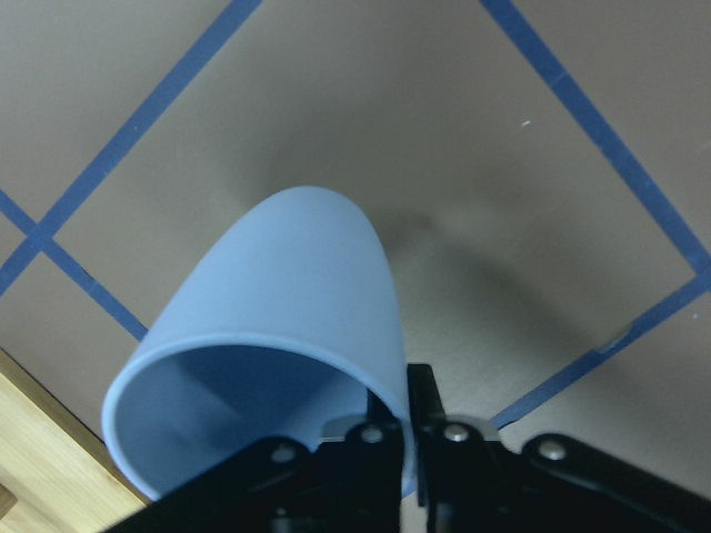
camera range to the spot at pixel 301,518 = 10.2 centimetres
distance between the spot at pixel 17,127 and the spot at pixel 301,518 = 24.6 centimetres
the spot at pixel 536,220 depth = 24.6 centimetres
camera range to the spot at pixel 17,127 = 25.1 centimetres
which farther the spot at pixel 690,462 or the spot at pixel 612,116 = the spot at pixel 690,462
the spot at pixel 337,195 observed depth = 21.4 centimetres
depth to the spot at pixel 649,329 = 25.8 centimetres
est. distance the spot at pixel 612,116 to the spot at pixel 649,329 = 10.7 centimetres
